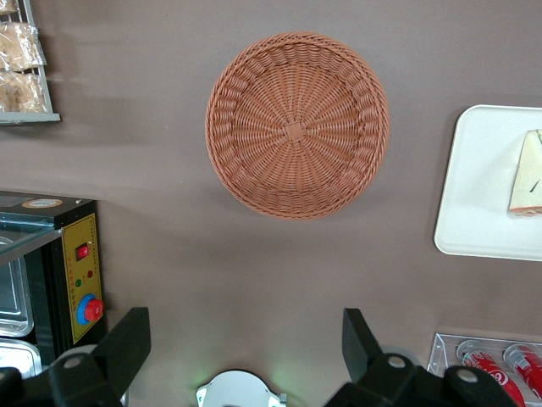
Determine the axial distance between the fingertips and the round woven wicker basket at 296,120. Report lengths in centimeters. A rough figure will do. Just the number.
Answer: 42
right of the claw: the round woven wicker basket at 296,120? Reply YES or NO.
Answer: YES
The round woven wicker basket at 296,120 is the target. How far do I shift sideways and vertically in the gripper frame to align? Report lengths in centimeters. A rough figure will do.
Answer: 5 to the right; 13 up
